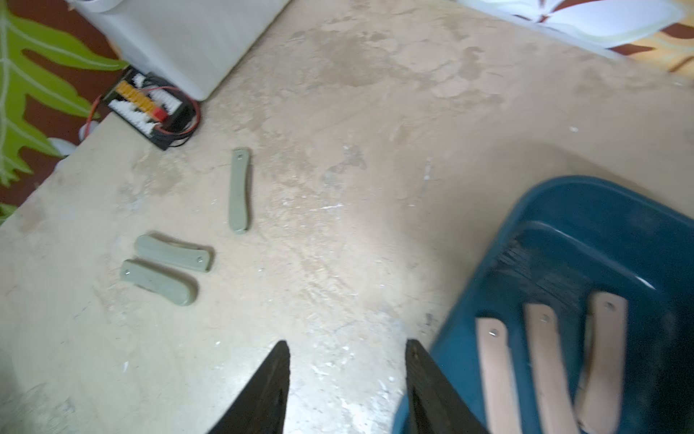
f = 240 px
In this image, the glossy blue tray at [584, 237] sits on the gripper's right.
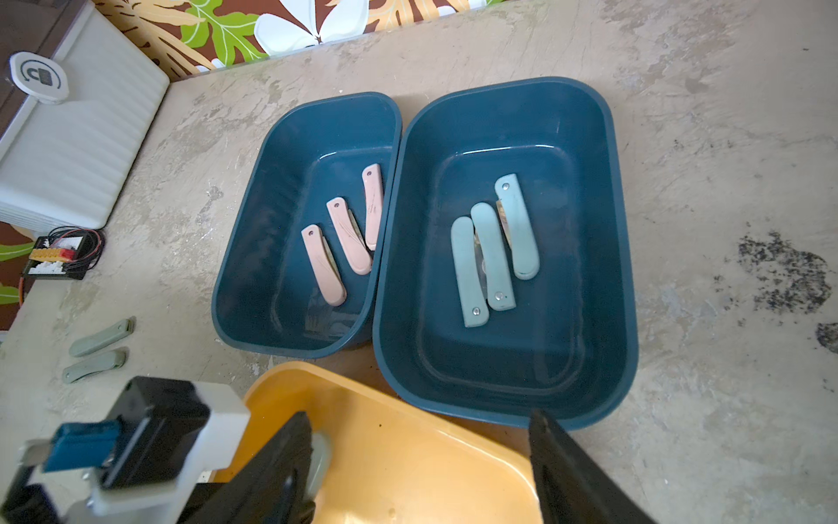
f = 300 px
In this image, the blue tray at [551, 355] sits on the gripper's right.
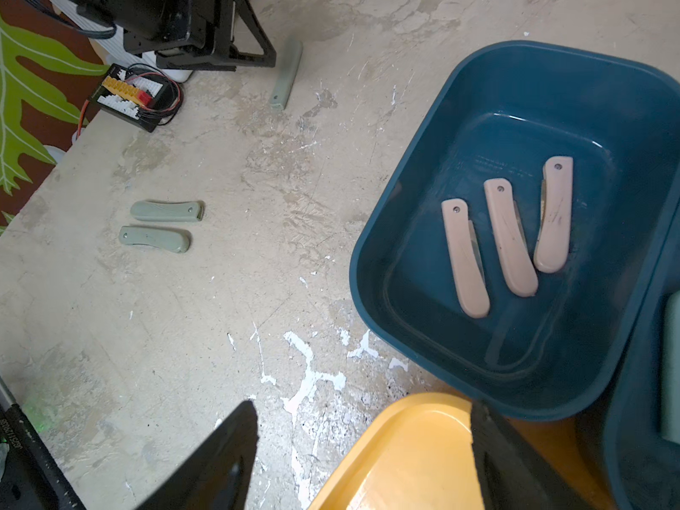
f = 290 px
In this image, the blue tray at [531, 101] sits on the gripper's right.
